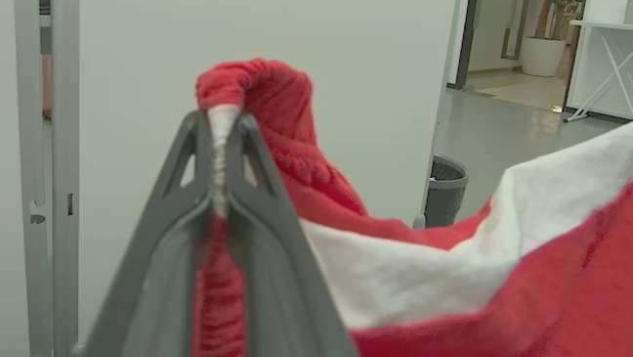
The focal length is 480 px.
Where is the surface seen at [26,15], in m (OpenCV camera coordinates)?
(-0.360, -0.202, 0.516)

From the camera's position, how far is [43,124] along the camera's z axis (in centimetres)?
58.4

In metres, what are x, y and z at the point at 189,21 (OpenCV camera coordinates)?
(-0.192, -0.247, 0.700)

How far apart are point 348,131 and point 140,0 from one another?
1.892 feet

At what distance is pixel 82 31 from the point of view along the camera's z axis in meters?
0.580

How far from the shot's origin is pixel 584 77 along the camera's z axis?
4.077m

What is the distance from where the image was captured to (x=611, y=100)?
4.220 m

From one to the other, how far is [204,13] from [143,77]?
0.148 meters

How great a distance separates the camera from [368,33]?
1.039 m

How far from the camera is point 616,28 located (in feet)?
13.543

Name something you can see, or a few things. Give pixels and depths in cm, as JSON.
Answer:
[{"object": "dark bin", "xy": [444, 188], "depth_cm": 145.8}]

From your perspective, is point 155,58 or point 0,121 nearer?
point 0,121

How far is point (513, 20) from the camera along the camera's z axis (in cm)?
456.5

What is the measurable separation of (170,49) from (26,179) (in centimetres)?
28.5

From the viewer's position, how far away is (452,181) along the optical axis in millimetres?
1476

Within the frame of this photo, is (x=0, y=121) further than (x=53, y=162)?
No

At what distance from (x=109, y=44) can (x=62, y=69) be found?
3.09 inches
